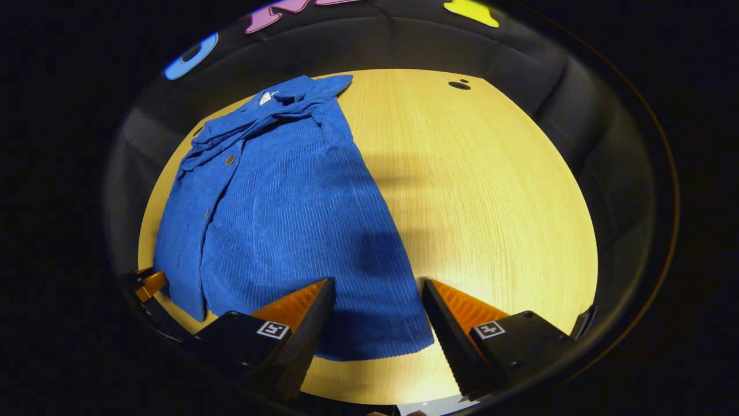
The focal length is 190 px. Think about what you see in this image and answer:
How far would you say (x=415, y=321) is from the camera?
0.390ft

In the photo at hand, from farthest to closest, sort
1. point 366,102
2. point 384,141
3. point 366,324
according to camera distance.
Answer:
point 366,102 > point 384,141 > point 366,324

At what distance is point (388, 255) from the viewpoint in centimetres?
14.8

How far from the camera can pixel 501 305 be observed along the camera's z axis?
0.377 feet

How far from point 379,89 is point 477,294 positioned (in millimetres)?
405

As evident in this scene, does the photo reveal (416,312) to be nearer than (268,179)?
Yes

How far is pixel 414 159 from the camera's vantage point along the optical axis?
0.647ft

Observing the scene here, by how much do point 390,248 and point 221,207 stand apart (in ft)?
0.708

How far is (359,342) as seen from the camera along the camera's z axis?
112mm

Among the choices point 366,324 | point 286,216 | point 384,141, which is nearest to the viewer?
point 366,324

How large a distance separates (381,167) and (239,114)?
448mm

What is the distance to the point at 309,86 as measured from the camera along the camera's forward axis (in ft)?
1.039

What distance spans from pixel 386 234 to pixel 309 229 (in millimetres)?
71

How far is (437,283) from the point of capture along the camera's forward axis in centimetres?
12.6

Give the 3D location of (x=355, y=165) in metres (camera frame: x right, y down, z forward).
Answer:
(-0.016, -0.057, 0.191)

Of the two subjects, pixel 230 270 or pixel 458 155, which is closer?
pixel 230 270

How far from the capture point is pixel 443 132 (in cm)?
21.5

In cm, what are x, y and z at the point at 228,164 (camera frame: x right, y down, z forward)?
(-22.5, -8.6, 22.0)

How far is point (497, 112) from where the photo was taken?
23.7 cm

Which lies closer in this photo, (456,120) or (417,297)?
(417,297)

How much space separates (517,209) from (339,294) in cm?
20.3

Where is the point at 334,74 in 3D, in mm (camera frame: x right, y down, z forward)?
(-104, -450, 378)

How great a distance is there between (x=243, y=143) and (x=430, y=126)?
12.02 inches
